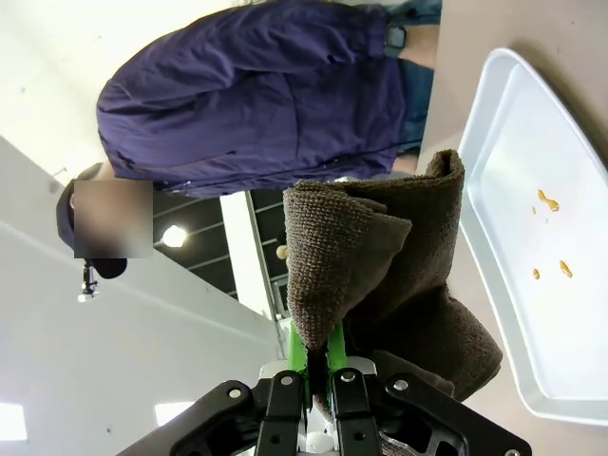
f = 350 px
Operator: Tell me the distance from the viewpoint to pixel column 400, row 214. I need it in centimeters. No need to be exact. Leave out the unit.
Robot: 13
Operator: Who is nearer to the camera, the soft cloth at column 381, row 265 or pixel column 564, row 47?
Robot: soft cloth at column 381, row 265
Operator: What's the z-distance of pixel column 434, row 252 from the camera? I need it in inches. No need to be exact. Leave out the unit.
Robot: 6
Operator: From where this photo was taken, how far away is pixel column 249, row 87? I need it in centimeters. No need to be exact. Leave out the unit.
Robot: 61
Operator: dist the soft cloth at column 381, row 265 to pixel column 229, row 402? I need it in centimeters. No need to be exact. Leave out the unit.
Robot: 7
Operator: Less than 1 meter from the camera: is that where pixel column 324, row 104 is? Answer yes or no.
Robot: Yes.
